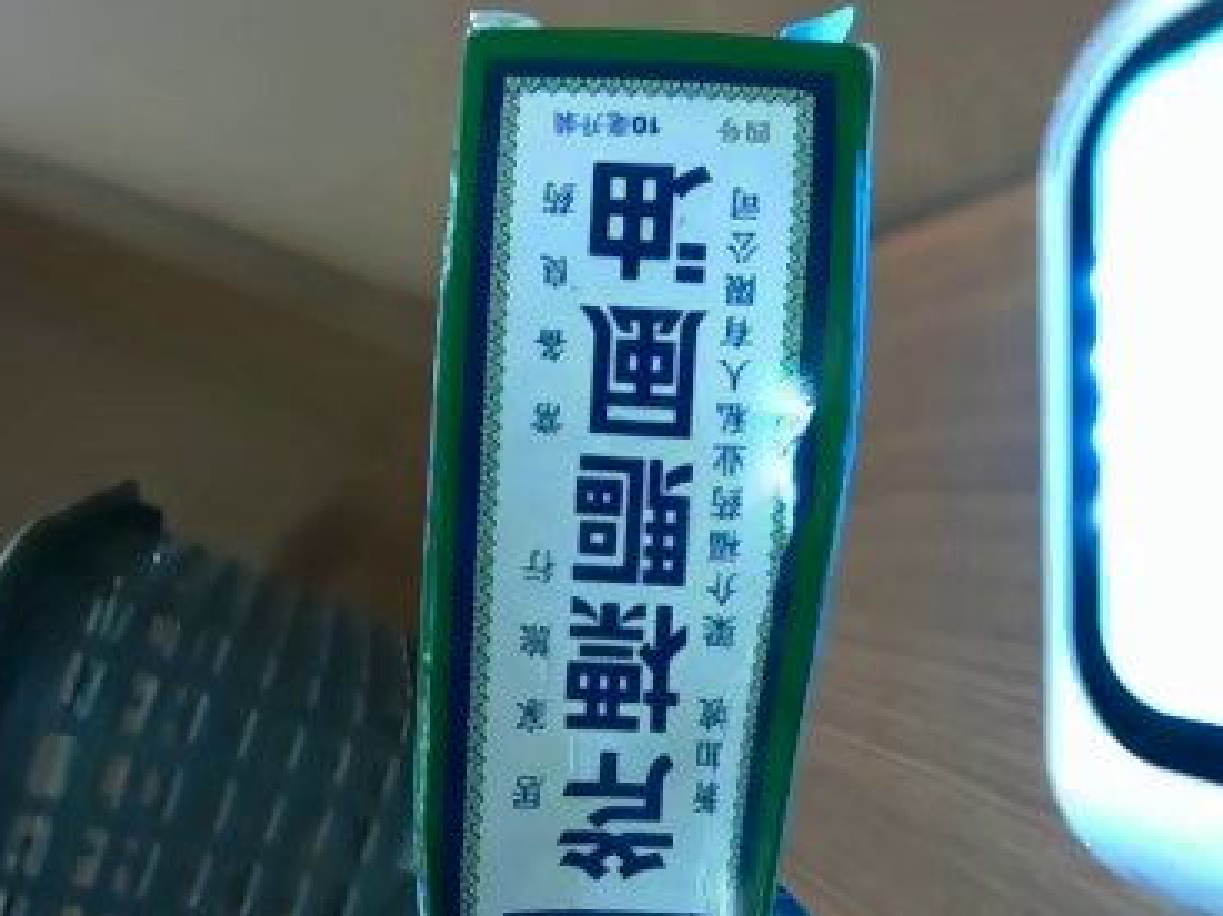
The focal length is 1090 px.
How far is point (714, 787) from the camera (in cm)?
7.3
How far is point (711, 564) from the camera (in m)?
0.072
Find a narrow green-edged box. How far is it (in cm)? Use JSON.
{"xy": [658, 221], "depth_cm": 7.2}
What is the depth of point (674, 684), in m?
0.073
